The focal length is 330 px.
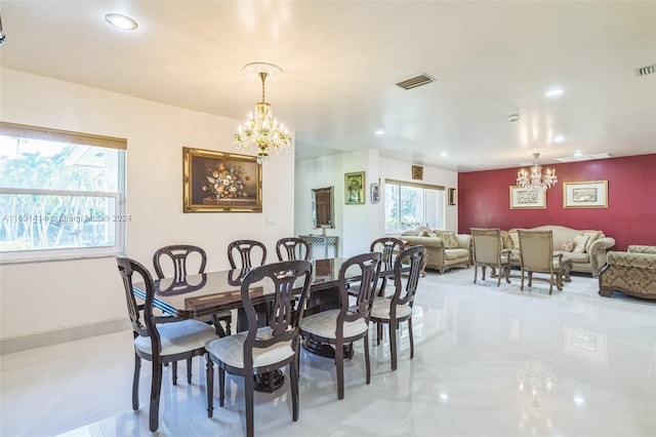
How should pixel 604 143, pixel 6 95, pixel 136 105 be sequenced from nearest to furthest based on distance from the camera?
pixel 6 95 → pixel 136 105 → pixel 604 143

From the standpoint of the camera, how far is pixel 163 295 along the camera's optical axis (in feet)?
7.00

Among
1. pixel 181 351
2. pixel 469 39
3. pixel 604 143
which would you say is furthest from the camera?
pixel 604 143

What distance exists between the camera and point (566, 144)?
19.4 ft

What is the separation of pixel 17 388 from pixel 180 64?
2753 mm

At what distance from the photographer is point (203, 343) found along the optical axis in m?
2.07

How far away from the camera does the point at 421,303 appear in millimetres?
4652

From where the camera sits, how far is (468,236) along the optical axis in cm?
783

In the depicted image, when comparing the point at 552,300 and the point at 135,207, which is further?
the point at 552,300

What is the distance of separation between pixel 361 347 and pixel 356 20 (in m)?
2.70

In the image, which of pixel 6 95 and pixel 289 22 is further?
pixel 6 95

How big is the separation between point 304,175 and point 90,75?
211 inches

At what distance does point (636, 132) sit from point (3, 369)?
27.0ft

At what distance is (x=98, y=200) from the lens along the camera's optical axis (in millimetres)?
3527

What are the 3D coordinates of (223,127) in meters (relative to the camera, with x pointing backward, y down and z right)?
(-4.36, -1.20, -1.38)

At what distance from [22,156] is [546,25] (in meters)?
4.52

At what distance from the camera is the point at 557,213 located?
26.5 feet

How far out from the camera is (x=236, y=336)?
212cm

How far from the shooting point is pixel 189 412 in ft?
6.80

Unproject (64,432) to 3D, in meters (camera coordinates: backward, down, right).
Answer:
(-1.89, 1.23, -1.52)

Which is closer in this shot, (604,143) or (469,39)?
(469,39)

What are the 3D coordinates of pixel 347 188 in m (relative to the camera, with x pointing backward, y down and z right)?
(-6.96, -0.64, 0.42)

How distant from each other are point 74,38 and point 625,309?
663cm
